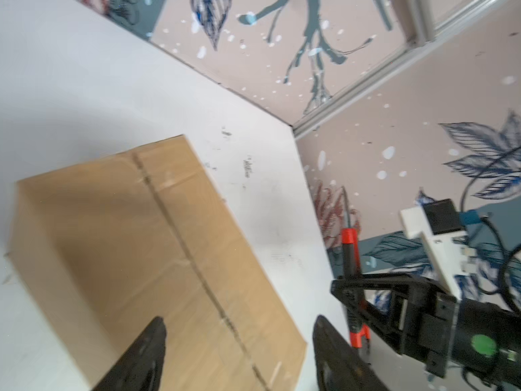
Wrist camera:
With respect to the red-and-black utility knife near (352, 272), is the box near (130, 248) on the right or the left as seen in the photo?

Left.

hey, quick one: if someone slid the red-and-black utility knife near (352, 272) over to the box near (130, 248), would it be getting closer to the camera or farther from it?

Closer.

